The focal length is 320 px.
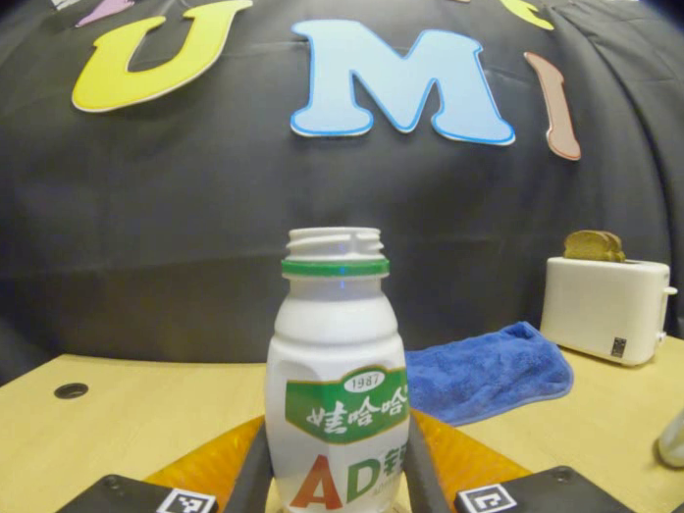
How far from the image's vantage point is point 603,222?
1.888 feet

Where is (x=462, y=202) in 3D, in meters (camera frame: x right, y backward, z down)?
(0.196, -0.484, -0.102)

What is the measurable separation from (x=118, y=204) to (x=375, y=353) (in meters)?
0.477

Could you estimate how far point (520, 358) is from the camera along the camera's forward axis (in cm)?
33.8

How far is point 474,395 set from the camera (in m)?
0.304

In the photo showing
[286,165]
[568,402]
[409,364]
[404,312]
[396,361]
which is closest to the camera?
[396,361]

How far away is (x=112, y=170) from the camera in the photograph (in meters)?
0.380

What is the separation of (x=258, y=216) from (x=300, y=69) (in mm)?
280

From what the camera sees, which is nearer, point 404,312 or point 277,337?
point 277,337

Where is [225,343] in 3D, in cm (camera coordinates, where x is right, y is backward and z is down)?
(-18.2, -45.2, 15.2)

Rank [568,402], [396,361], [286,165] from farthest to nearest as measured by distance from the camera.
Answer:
[286,165] > [568,402] > [396,361]

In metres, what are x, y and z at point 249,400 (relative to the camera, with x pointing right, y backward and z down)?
(-0.118, -0.352, 0.206)

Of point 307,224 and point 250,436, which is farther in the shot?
point 307,224

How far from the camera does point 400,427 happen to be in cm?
9.7

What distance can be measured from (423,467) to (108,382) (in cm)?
50.2

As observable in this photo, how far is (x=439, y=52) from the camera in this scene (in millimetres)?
449

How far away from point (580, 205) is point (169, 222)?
0.798 meters

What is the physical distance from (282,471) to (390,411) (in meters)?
0.052

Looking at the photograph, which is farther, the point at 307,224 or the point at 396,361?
the point at 307,224

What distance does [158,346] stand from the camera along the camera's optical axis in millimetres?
435

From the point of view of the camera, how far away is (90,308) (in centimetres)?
40.2

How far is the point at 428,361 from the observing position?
0.392m

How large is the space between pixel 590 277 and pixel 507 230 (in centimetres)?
17.8
